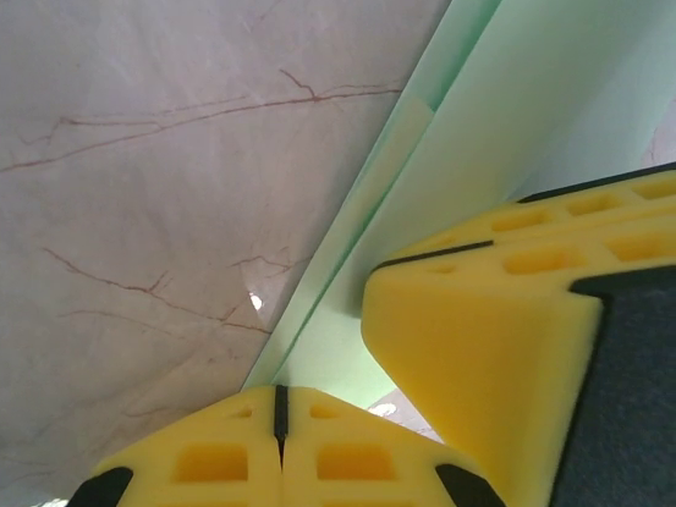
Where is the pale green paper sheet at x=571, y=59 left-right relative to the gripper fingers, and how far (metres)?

right 0.066 m

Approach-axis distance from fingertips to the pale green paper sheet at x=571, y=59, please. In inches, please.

1.8 in

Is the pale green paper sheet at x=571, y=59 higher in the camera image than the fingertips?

yes

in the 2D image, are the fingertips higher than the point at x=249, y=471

yes

